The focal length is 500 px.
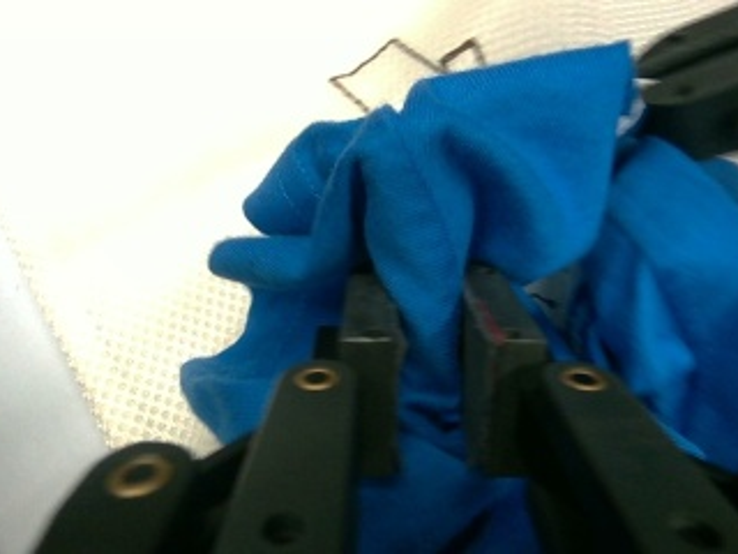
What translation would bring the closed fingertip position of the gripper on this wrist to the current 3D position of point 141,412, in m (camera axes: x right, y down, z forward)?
(-0.087, 0.039, 0.055)

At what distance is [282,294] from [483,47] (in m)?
0.167

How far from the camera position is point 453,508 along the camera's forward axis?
3.57 inches

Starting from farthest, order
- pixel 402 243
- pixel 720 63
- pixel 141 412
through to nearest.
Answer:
1. pixel 141 412
2. pixel 720 63
3. pixel 402 243

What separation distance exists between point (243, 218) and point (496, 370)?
0.139 m

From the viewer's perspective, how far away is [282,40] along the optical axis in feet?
0.733

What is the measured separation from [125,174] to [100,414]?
0.094 meters

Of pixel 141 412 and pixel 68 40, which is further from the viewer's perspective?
pixel 68 40

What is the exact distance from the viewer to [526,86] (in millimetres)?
79

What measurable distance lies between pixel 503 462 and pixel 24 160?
8.63 inches

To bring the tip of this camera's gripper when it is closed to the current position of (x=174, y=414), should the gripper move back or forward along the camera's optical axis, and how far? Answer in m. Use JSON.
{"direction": "forward", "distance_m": 0.054}

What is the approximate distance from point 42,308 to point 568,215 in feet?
0.597

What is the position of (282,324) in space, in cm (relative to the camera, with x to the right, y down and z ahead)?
(-2.0, 1.1, 11.4)

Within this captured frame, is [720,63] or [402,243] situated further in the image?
[720,63]

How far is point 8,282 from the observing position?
0.185 m

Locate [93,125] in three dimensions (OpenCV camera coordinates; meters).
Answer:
(-0.116, -0.064, 0.208)

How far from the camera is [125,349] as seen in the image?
0.175 metres

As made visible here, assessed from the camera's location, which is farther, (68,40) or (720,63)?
(68,40)

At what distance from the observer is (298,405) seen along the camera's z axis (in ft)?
0.213

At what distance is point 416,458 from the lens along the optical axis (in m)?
0.091

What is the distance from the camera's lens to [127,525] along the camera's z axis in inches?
2.01

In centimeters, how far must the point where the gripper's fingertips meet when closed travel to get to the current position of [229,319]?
8.8

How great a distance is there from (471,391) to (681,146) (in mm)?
80

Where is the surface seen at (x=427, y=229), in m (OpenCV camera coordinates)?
(0.010, -0.008, 0.085)

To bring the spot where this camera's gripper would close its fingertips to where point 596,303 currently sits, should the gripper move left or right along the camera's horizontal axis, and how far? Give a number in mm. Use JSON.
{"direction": "right", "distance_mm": 40}

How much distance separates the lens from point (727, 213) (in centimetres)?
11.1

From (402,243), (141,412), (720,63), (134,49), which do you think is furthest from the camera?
(134,49)
